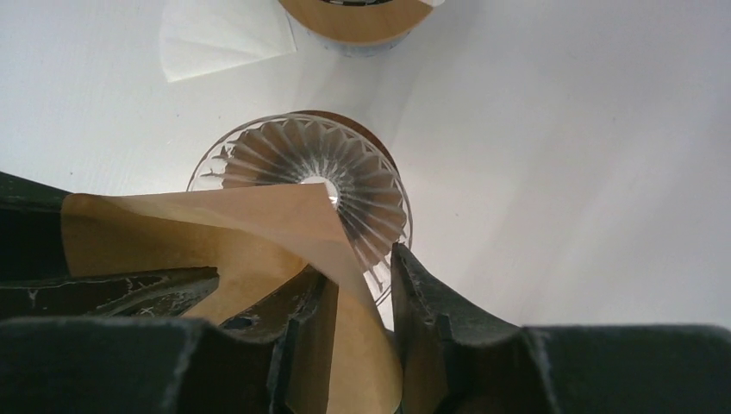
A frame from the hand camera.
pixel (x=653, y=69) depth from viewpoint - 33cm.
measured depth of pixel (x=321, y=374) - 9cm.
depth to pixel (x=603, y=197) - 36cm.
depth excess of pixel (x=69, y=40) over pixel (x=266, y=333) - 25cm.
depth of pixel (x=158, y=283) - 11cm.
pixel (x=525, y=183) depth from viewpoint - 35cm.
